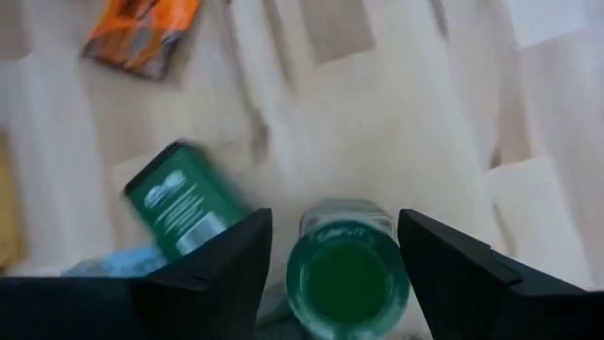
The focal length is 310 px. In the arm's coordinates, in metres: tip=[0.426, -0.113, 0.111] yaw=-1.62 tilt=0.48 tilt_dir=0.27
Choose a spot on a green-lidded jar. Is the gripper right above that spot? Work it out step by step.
Green-lidded jar: at (346, 277)
Going straight down, the gripper lands at: (333, 226)
Gap right in the image ~ 0.005 m
Gap up in the image ~ -0.016 m
Image right, in the arm's axes = (cos(yaw), sin(yaw)) = (cos(-1.62), sin(-1.62)) = (-0.049, -0.999)
Image up, in the arm's axes = (-sin(yaw), cos(yaw)) = (0.999, -0.049)
Move = gap right * image right + gap up * image up = 0.005 * (-0.049, -0.999) + (-0.016) * (0.999, -0.049) = (-0.016, -0.004) m
New position = tip + move = (0.426, -0.113) + (-0.016, -0.004) = (0.410, -0.117) m
Distance to move = sqrt((-0.016)**2 + (-0.004)**2) = 0.016 m
Lined up (within 0.02 m)? 0.016 < 0.02, so yes
